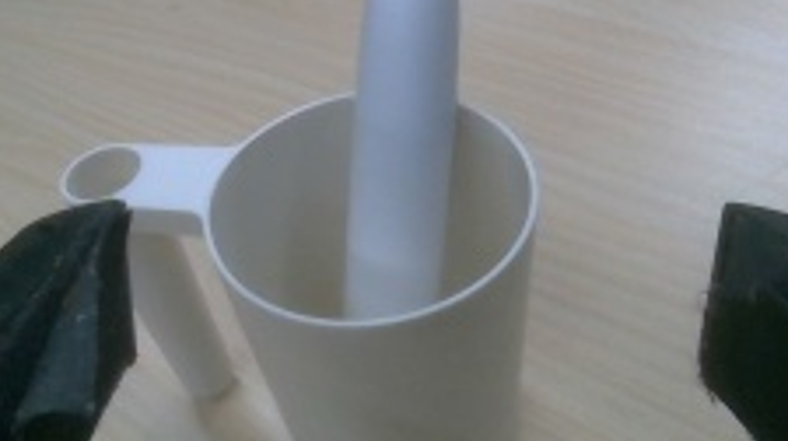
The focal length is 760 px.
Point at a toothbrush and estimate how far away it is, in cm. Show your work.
Pixel: (408, 68)
Endpoints: (363, 40), (457, 48)
Size in pixels = sqrt((457 - 363)**2 + (48 - 40)**2) = 94 px
Physical size ~ 2.1 cm
Depth = focal length * physical size / size in pixels = 760 * 2.1 / 94 = 17.0 cm
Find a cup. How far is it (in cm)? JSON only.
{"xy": [411, 407], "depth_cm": 16.9}
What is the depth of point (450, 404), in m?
0.174
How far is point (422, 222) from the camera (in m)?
0.182
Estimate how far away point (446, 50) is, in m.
0.170
